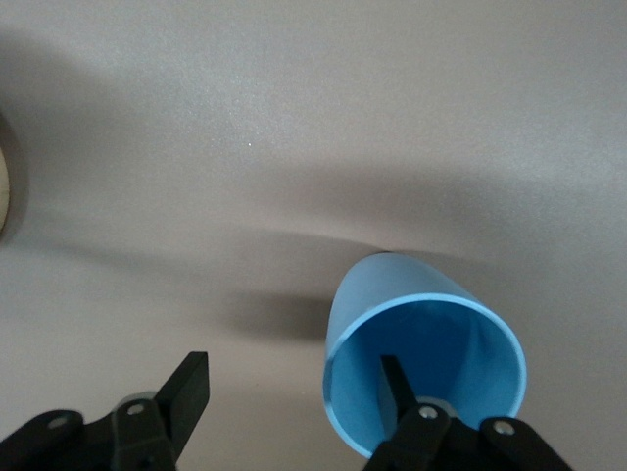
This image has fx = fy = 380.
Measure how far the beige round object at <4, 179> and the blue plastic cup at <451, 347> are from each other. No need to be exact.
approx. 282 millimetres
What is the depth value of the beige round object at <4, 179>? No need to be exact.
approx. 229 millimetres
